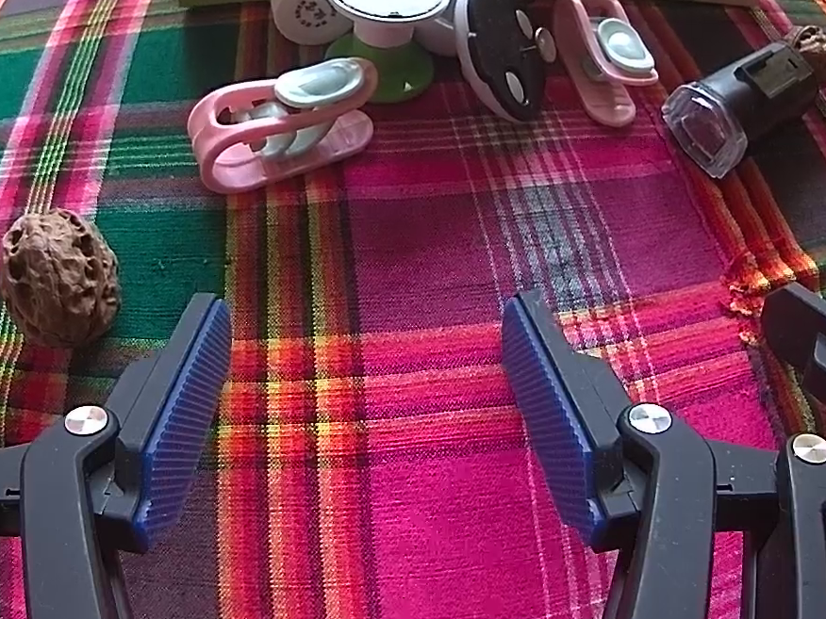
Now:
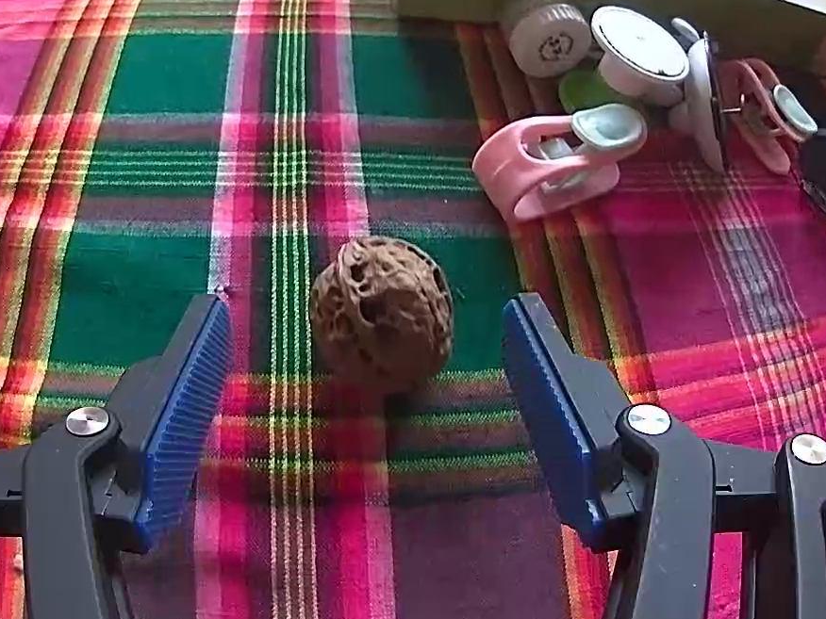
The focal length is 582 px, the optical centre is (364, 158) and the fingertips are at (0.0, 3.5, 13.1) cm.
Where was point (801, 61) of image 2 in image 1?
out of view
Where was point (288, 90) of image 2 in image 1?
[70, 91]
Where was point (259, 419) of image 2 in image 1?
out of view
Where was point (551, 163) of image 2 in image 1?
[238, 127]
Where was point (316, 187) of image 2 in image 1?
[65, 173]
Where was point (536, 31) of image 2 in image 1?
out of view
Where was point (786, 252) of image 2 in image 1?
[617, 212]
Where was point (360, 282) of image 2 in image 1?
[14, 245]
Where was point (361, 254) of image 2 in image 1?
[23, 222]
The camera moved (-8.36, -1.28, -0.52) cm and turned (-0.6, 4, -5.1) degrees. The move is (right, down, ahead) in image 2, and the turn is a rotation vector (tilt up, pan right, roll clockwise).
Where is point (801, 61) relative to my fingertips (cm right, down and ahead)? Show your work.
Match in image 1: out of view, so can't triangulate
Estimated depth ≈ 21.2 cm
Right of the camera ≈ 20.3 cm
Down from the camera ≈ -4.5 cm
From the fingertips = (right, down, depth) − fingertips = (20.3, -4.5, 21.2) − (0.0, 3.5, 13.1) = (20.3, -8.0, 8.1) cm
Between the fingers? no
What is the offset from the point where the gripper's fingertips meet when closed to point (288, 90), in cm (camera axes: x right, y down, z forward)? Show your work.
Match in image 1: (70, 91)
Lens distortion: too large to triangulate
Estimated depth ≈ 17.2 cm
Right of the camera = (x − centre x) × depth ÷ focal length = (288 − 364) × 17.2 ÷ 582 = -2.2 cm
Down from the camera = (y − centre y) × depth ÷ focal length = (90 − 158) × 17.2 ÷ 582 = -2.0 cm
From the fingertips = (right, down, depth) − fingertips = (-2.2, -2.0, 17.2) − (0.0, 3.5, 13.1) = (-2.2, -5.5, 4.1) cm
Between the fingers? no
